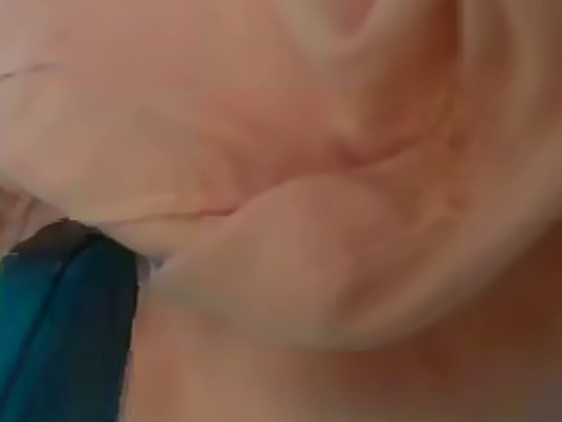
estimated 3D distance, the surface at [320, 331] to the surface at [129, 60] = 3.6 centimetres
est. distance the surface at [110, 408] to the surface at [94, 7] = 4.4 centimetres
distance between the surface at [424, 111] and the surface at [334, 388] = 3.3 centimetres
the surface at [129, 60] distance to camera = 8.7 centimetres
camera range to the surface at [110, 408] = 8.7 centimetres
